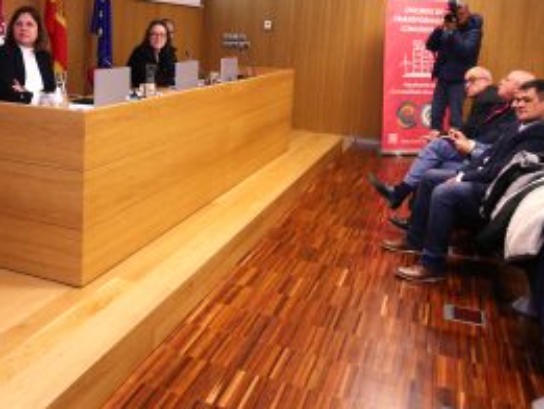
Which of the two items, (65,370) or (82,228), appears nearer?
(65,370)

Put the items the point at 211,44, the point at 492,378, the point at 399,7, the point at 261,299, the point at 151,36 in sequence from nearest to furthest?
the point at 492,378 → the point at 261,299 → the point at 151,36 → the point at 399,7 → the point at 211,44

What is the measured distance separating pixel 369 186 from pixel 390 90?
5.85 ft

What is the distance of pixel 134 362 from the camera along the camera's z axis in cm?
270

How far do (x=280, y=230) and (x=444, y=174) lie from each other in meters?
1.19

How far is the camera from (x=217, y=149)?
4514 mm

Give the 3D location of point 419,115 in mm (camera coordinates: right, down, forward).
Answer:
(1671, -1024, 7564)

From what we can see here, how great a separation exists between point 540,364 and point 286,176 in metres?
2.82

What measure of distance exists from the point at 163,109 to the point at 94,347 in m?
1.52

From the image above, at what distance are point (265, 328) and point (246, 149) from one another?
2.28m

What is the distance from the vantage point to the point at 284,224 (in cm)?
485

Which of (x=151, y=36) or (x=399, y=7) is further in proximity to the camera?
(x=399, y=7)

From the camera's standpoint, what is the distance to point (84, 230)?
2917mm

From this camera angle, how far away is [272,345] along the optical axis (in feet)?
9.88

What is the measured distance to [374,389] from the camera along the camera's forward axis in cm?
273

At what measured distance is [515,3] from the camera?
7.39 metres

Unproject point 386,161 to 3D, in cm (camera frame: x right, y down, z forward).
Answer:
(125, -49, 736)

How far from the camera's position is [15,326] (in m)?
2.59

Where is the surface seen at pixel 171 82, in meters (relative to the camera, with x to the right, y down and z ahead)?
(-0.82, -1.00, 5.23)

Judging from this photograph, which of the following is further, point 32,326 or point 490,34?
point 490,34

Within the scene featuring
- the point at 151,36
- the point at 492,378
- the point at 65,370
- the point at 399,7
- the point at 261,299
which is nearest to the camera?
the point at 65,370

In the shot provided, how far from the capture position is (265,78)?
5517 millimetres

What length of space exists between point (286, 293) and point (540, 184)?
1.39 metres
